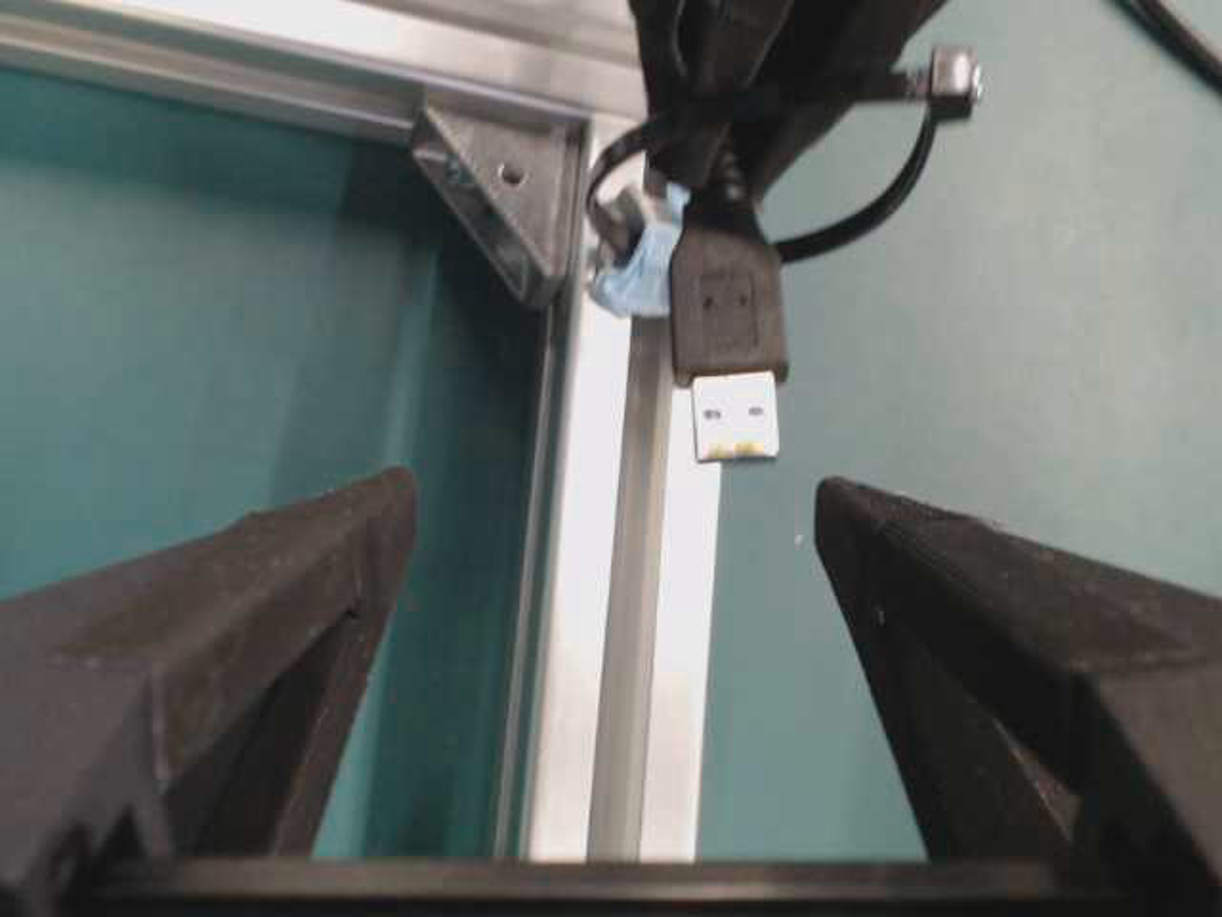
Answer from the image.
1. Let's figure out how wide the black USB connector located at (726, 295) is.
15 millimeters
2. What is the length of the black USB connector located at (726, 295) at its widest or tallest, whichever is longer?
40 millimeters
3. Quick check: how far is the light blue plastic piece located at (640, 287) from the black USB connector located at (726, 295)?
39 millimeters
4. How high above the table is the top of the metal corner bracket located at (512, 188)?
25 millimeters
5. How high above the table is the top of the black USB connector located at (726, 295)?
72 millimeters
